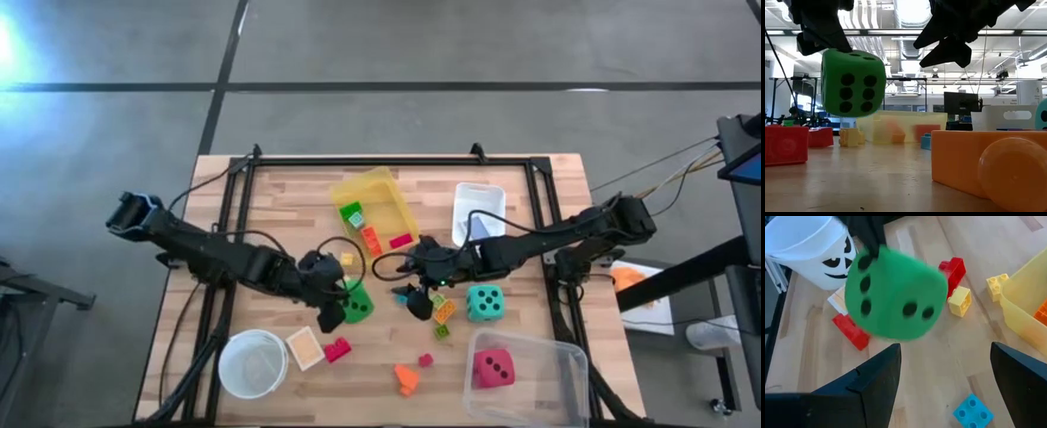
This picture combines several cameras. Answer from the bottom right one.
my fingertips and the blue block seen at 972,410: how far apart? 13 cm.
